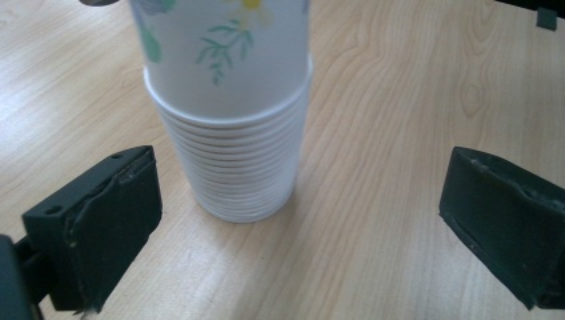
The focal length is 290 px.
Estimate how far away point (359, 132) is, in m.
0.237
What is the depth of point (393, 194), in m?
0.207
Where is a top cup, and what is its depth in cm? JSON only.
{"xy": [227, 46], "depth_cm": 8.6}
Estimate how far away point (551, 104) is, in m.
0.270
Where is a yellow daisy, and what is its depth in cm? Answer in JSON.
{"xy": [245, 14], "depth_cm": 8.0}
